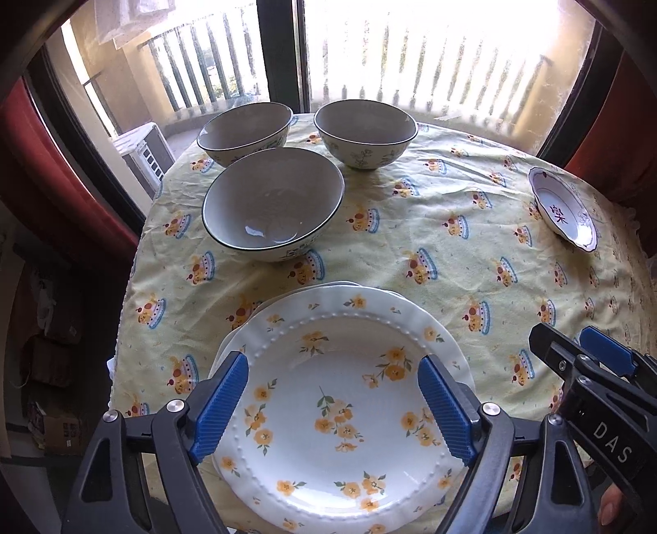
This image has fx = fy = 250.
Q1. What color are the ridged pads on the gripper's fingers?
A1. The ridged pads are blue.

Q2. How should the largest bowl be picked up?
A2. Grip its rim gently and keep it level.

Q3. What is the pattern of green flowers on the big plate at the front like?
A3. The flowers on that plate are actually yellow-orange, in small scattered clusters with green leaves.

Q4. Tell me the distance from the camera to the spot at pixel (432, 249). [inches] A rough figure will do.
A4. 10 inches.

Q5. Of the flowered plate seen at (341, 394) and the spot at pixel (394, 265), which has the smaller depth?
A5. The flowered plate seen at (341, 394).

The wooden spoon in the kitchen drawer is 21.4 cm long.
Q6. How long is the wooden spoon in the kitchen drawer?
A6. The wooden spoon is 21.4 cm long.

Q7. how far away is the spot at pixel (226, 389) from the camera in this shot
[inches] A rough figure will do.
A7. 4 inches.

